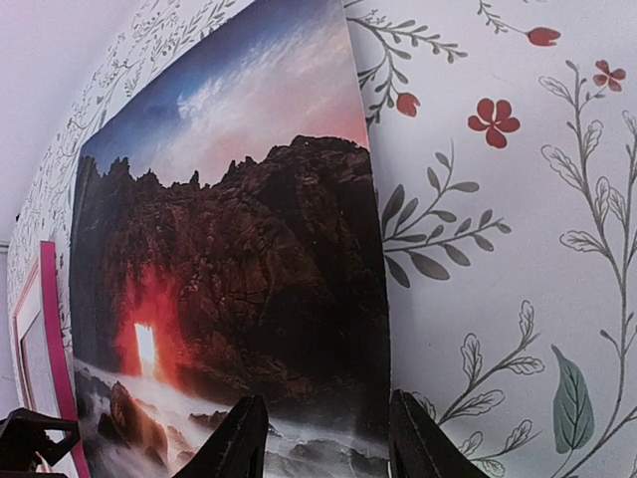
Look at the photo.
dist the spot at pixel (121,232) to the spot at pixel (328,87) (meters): 0.17
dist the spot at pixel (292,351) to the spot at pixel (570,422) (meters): 0.10
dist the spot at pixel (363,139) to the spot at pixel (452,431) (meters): 0.10
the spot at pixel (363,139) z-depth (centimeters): 12
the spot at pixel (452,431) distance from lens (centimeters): 9
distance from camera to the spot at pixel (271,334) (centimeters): 13
